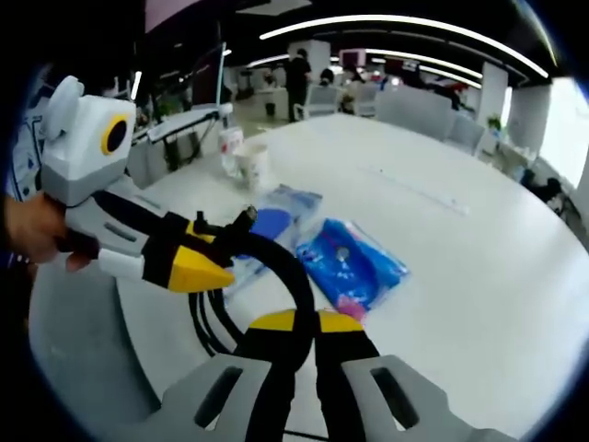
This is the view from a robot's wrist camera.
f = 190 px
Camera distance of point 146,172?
Point 146,172 sits about 1297 mm away.

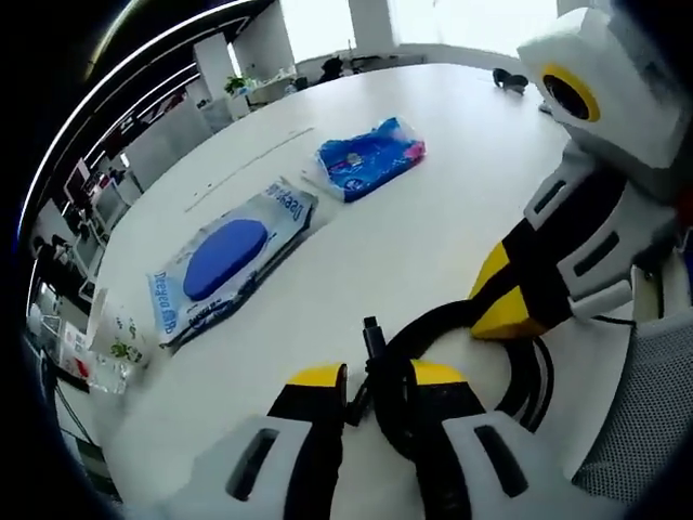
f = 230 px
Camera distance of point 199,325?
Point 199,325 sits about 159 mm away.

